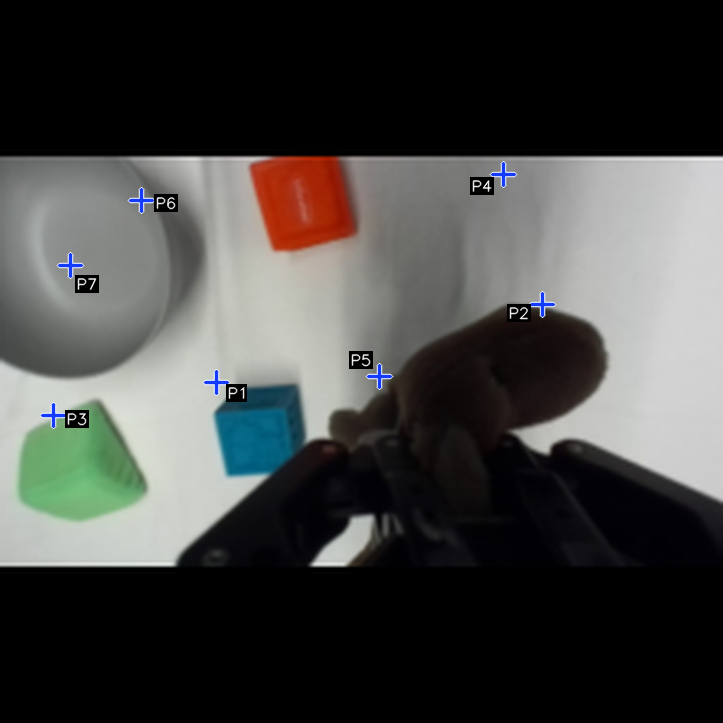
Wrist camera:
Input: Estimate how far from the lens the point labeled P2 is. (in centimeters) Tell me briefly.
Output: I'd say 31.4 centimetres.
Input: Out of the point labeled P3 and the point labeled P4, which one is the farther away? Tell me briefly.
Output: The point labeled P3 is the more distant one.
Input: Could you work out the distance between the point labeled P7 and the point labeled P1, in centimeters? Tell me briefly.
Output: 14.7 centimetres
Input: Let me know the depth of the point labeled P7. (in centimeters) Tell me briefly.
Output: I'd estimate 31.9 centimetres.
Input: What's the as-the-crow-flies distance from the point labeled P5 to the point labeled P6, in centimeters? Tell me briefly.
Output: About 23.1 centimetres.
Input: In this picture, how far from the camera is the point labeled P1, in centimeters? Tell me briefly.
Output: Maybe 34.3 centimetres.
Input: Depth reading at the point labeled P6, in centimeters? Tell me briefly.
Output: I'd estimate 30.4 centimetres.
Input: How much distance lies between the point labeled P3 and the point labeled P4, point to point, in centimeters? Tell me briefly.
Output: approx 43.2 centimetres
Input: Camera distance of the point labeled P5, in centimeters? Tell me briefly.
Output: Somewhere near 33.5 centimetres.
